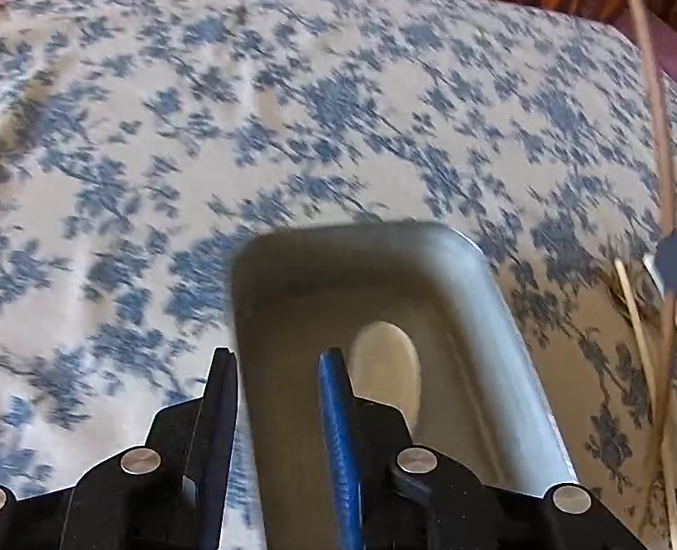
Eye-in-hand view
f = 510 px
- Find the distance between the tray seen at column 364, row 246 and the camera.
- 25 centimeters
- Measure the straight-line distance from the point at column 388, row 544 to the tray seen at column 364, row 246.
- 19 centimeters
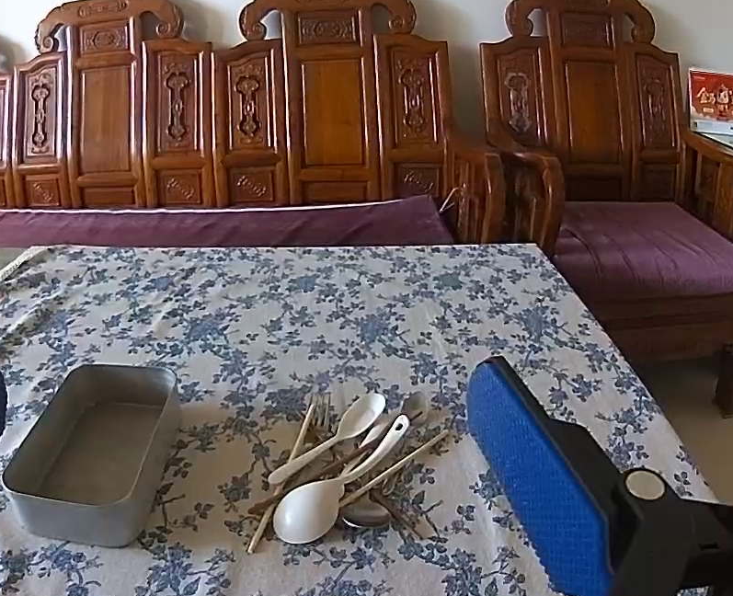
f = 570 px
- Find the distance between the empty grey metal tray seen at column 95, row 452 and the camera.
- 51 centimeters
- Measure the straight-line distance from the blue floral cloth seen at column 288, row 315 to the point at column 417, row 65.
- 106 centimeters
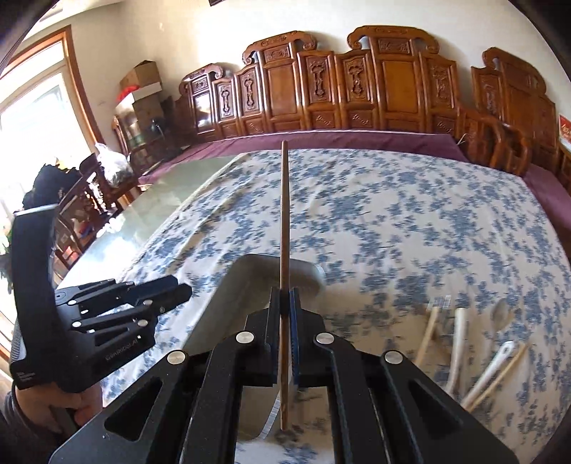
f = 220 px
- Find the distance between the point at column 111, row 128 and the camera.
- 137 centimeters
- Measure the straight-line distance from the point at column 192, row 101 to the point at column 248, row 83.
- 60 centimeters
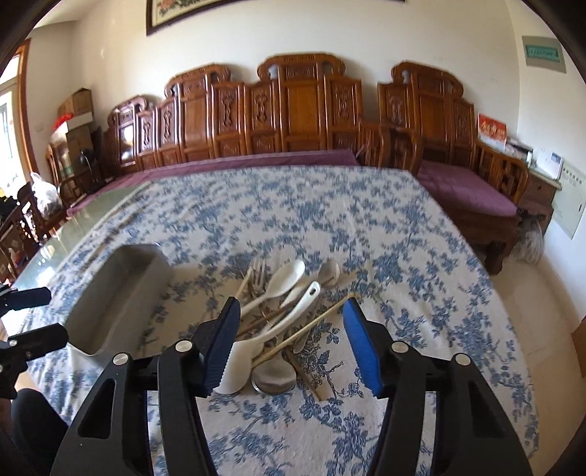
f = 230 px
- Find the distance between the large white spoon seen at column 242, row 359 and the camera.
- 20 centimeters
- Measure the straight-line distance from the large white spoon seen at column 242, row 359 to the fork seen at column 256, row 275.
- 15 centimeters
